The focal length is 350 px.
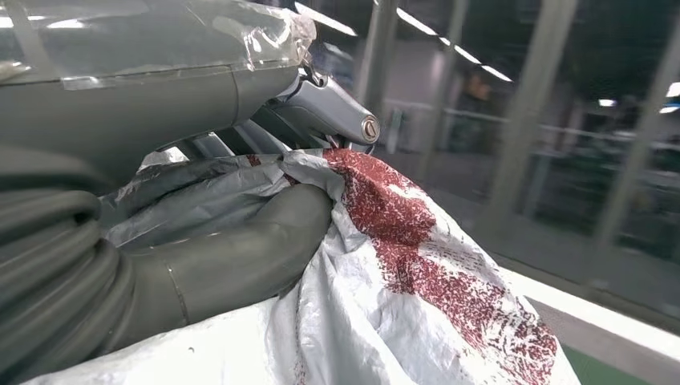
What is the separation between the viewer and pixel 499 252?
2.364 metres
